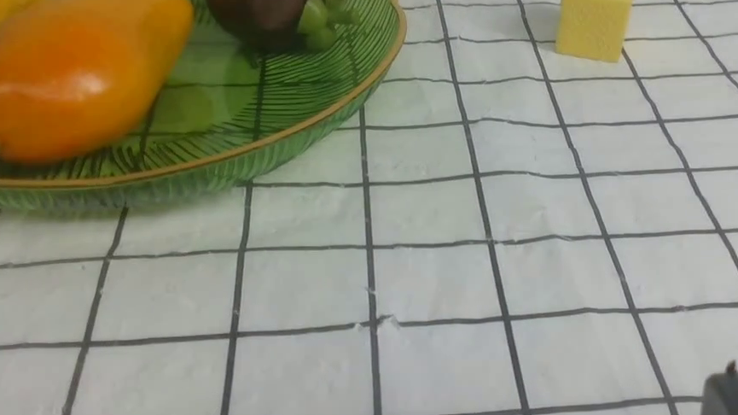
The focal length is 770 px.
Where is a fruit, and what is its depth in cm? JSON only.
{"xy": [71, 66], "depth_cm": 30.1}
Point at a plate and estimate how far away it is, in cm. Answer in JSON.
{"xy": [246, 108], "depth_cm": 36.2}
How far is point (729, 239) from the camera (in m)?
0.311
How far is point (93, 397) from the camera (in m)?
0.244
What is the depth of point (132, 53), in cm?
32.0
